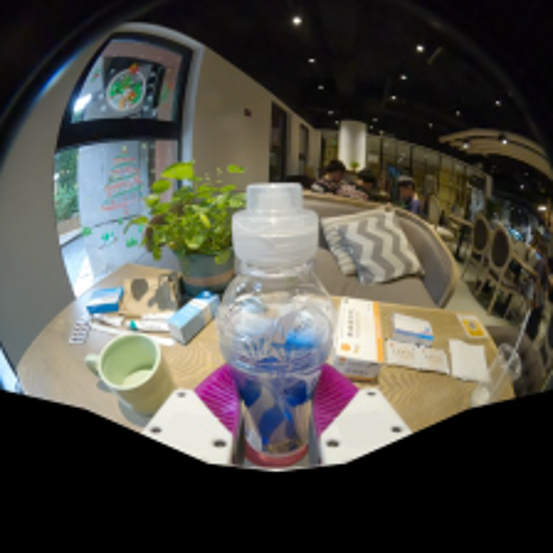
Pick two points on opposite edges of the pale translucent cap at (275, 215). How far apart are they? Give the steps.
Physical span ≈ 3.2 cm
Edge pixels: (275, 183), (275, 265)
Span in the image = 265 − 183 = 82 px
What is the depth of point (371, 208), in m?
1.252
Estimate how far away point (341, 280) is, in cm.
104.8
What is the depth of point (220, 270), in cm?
44.5
